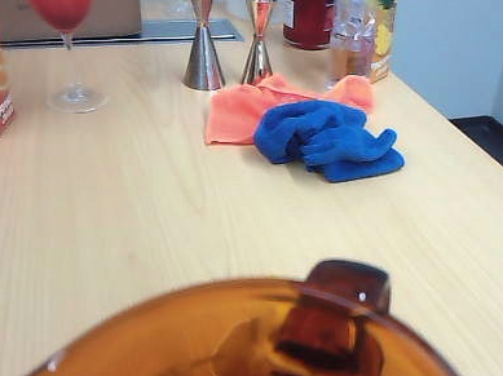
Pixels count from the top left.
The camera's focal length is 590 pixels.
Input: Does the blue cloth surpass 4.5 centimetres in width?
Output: yes
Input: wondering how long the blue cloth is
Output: 17.3 centimetres or so.
